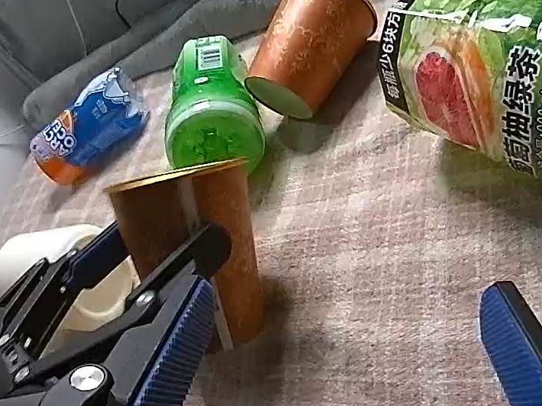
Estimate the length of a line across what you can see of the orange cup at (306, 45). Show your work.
Real span ≈ 5.8 cm
Edges: (269, 26), (348, 66)
Span in the image = √((348 − 269)² + (66 − 26)²) = 89 px
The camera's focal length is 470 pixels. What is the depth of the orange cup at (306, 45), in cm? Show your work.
Depth = focal length × real span / span in the image = 470 × 5.8 / 89 = 30.6 cm
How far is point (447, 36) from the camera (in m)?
0.182
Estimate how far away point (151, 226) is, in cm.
18.1
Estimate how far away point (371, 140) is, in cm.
27.3
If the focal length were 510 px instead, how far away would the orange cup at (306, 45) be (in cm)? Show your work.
Depth = focal length × real span / span in the image = 510 × 5.8 / 89 = 33.2 cm
